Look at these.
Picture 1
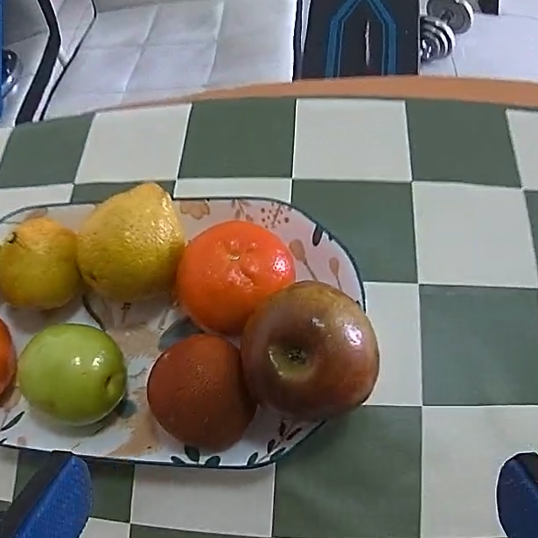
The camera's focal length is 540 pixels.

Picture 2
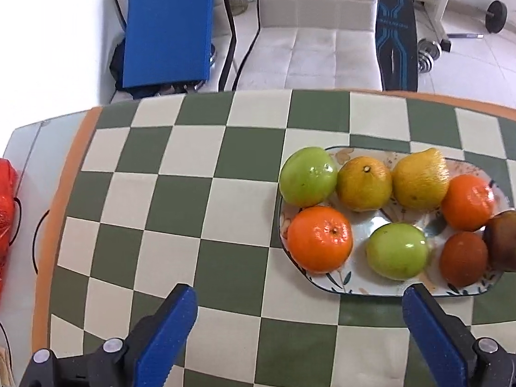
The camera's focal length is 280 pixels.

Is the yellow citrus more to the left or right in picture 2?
Right.
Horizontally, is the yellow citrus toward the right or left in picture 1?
Left.
